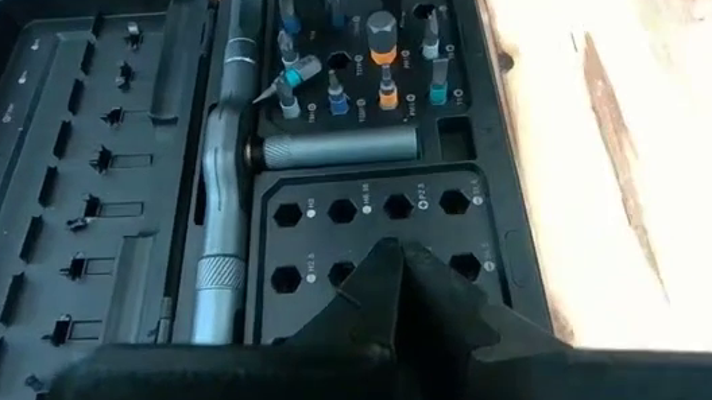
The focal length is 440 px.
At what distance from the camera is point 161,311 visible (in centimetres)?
11.3

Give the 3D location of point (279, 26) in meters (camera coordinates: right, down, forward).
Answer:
(-0.026, -0.059, 0.146)

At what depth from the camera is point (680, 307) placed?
0.380ft

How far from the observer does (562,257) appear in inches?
4.92

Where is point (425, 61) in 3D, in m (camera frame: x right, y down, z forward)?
(0.022, -0.044, 0.139)

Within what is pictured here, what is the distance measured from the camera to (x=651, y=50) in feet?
0.503

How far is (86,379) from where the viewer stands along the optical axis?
0.036m

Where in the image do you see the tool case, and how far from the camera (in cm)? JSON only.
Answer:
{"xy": [318, 175], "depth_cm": 12.2}

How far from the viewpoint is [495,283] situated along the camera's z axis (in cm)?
10.7

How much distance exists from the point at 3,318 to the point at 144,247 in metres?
0.050

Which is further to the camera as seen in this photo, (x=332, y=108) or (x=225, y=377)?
(x=332, y=108)

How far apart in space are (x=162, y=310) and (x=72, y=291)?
0.108ft

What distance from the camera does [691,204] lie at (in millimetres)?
128

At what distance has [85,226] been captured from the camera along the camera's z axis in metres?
0.131

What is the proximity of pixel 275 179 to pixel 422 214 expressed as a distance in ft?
0.137

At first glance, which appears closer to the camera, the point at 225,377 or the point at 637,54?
the point at 225,377

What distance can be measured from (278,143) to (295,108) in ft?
0.046

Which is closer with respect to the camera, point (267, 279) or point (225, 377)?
point (225, 377)
